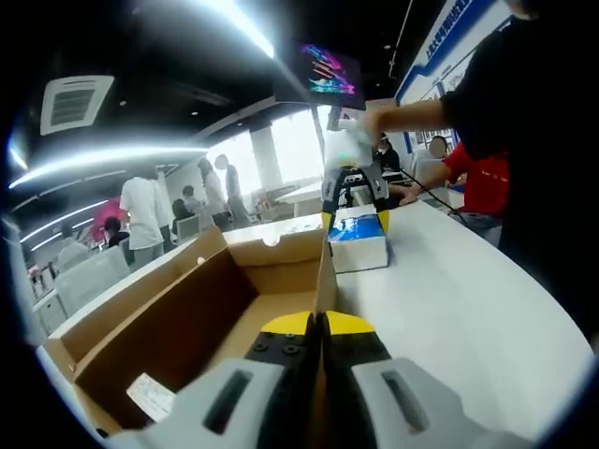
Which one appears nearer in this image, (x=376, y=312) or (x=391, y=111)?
(x=376, y=312)

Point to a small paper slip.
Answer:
[151,395]

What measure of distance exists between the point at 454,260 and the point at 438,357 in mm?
194

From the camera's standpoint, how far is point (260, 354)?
69 millimetres

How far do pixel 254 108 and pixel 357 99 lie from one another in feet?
10.598

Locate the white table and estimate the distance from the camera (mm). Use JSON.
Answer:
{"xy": [460, 310], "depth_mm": 167}

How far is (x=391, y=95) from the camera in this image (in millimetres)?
3796

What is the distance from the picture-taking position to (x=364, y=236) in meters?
0.316

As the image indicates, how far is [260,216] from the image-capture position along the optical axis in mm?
4020

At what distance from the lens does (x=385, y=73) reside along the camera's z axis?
313.8 cm

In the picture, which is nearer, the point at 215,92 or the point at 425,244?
the point at 425,244

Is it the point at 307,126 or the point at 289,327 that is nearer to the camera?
the point at 289,327

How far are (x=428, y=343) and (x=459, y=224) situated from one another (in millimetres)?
360

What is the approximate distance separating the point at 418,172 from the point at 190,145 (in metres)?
4.530

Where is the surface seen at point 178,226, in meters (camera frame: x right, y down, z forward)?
(-1.761, 0.006, 2.219)

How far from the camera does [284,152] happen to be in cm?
419.6

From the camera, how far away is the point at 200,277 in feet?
0.714

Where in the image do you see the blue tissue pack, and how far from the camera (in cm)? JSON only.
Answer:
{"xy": [357, 241], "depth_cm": 31.1}

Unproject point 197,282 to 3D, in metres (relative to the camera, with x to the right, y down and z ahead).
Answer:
(-0.139, 0.070, 0.210)

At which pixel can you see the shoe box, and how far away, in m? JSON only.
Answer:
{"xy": [179, 323], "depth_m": 0.162}

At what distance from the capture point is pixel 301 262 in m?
0.280
